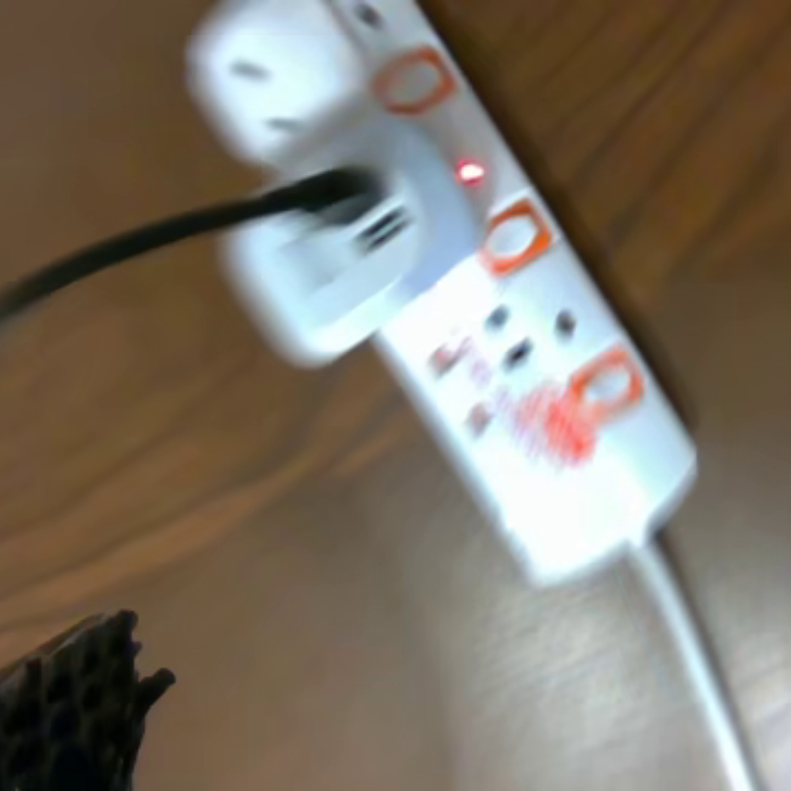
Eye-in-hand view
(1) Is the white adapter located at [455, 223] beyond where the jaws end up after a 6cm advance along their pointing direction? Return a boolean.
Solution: True
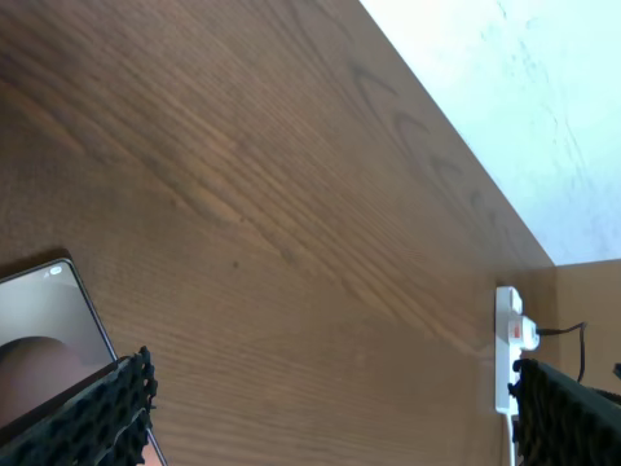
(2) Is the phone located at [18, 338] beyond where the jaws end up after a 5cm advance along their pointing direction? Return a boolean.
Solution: True
